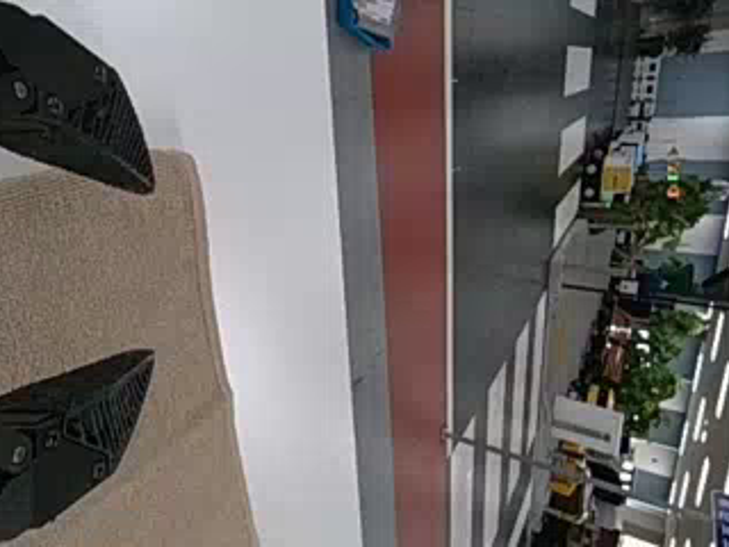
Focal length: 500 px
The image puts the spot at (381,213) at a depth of 2.4 m.
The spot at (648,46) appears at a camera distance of 12.6 m.
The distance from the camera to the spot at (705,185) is 8.9 m.
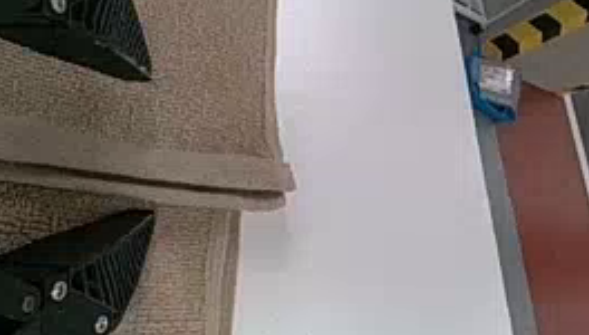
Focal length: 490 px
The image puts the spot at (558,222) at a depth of 2.2 m.
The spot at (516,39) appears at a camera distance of 2.0 m.
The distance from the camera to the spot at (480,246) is 0.4 m.
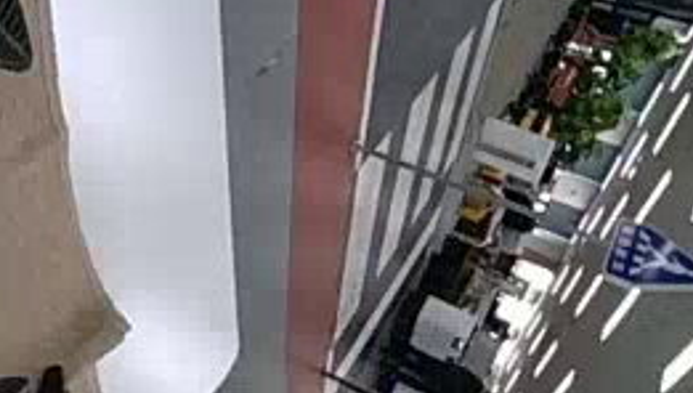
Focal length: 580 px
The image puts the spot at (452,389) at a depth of 8.1 m.
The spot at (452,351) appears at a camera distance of 8.3 m.
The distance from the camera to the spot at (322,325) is 4.8 m.
